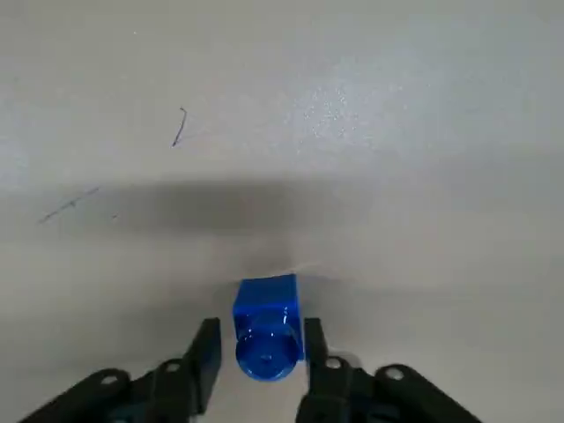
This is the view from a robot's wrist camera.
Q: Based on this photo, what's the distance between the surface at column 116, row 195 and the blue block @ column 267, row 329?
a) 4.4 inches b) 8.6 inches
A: a)
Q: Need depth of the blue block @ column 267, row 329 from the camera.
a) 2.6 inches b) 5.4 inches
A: b)
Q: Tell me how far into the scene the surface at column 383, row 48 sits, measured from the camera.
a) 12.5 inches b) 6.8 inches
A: b)
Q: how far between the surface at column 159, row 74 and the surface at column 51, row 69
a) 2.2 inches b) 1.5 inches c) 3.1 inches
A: a)
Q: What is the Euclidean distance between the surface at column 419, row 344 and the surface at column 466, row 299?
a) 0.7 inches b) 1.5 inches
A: b)
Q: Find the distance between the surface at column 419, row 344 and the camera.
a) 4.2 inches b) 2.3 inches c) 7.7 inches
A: c)
